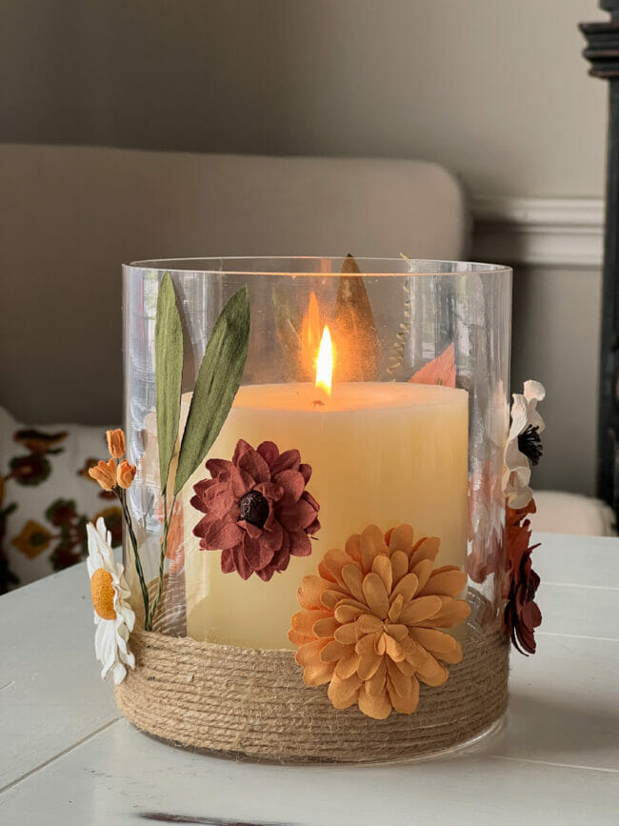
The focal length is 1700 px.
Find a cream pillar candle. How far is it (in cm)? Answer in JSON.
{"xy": [348, 485], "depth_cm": 64.7}
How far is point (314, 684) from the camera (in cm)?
64.1
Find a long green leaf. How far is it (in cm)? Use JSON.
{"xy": [167, 373], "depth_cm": 67.2}
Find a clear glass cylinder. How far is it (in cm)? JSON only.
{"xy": [338, 432], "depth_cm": 64.5}
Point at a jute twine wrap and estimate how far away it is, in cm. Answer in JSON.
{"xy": [298, 711], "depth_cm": 64.9}
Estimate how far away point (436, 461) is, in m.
0.67
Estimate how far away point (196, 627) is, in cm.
67.2
